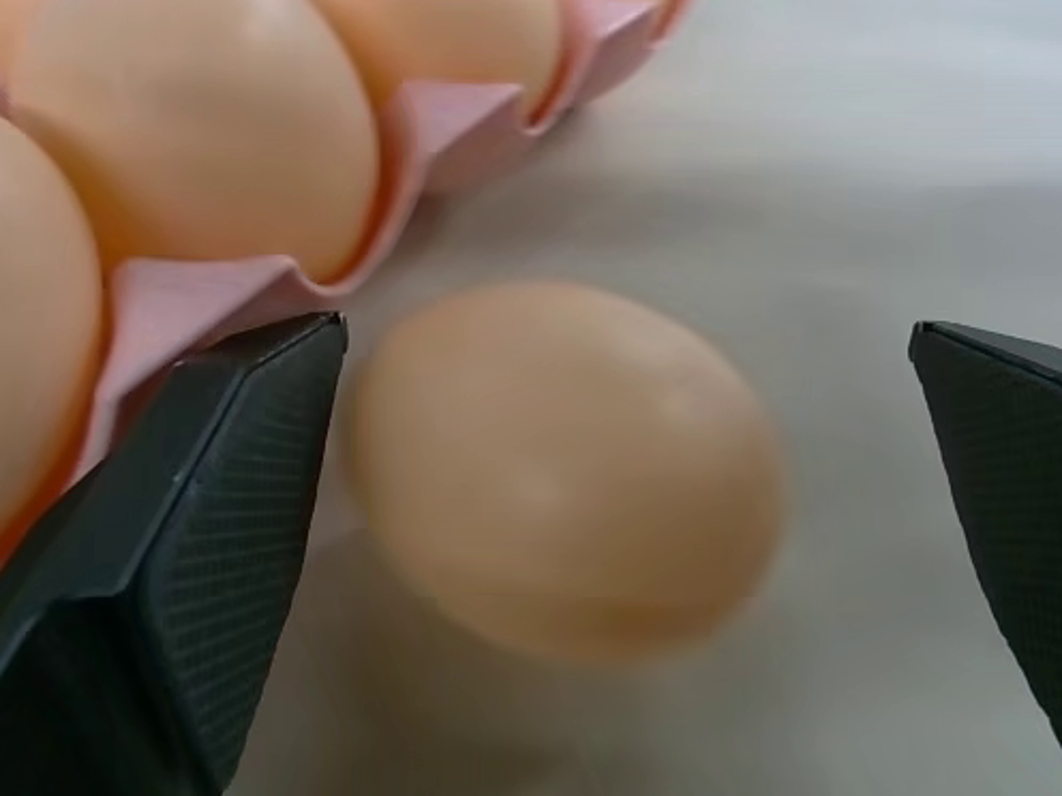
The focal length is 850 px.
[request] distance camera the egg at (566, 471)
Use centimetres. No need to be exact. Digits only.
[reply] 8
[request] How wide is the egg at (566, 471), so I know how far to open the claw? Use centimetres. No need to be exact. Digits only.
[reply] 5
